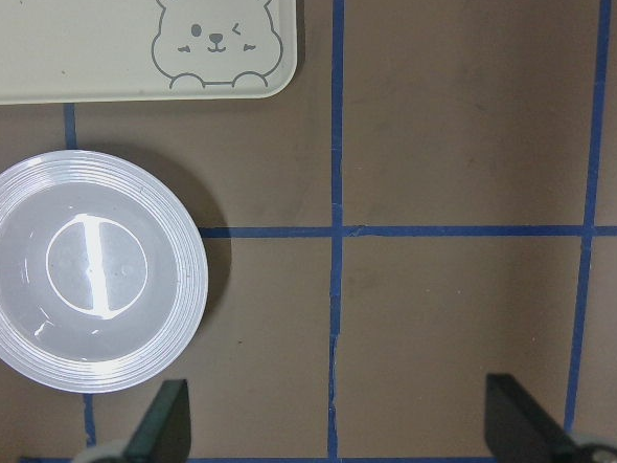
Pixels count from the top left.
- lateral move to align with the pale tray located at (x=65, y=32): 218 mm to the left
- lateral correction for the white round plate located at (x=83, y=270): 215 mm to the left
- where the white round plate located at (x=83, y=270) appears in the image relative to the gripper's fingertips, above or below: above
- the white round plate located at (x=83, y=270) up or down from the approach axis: down
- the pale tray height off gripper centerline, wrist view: 184 mm up
